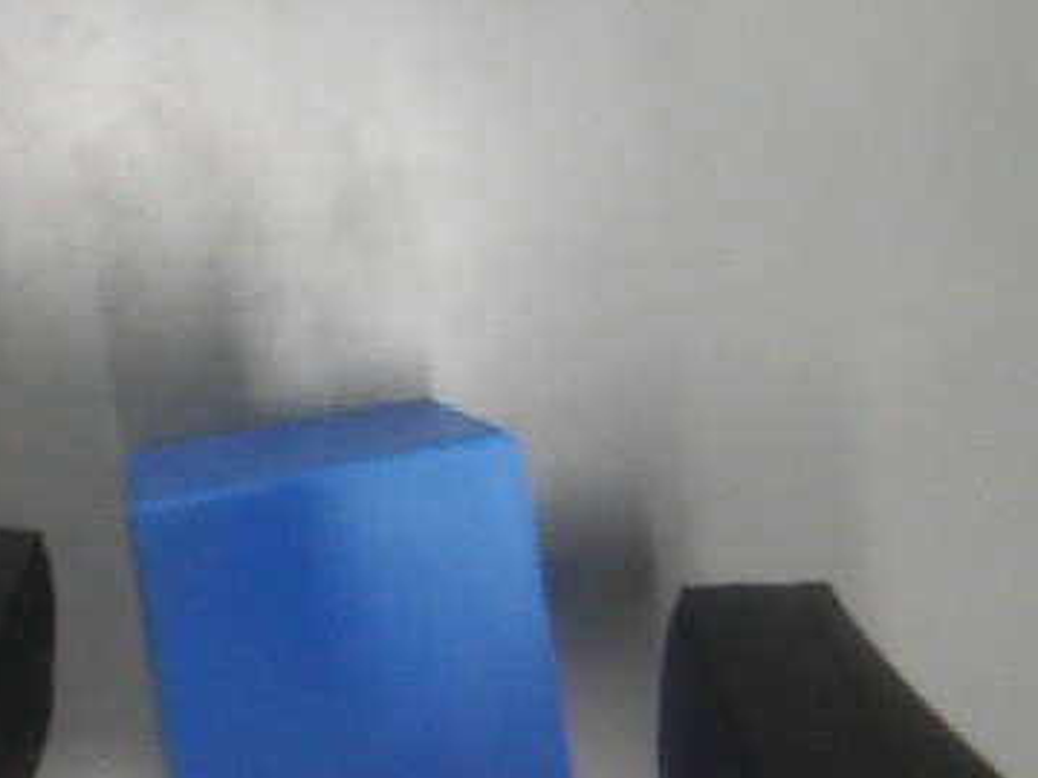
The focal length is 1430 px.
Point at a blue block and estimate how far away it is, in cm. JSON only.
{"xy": [351, 643], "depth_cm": 12.4}
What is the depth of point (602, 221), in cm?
16.9
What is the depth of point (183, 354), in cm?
15.7
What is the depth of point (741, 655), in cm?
10.4
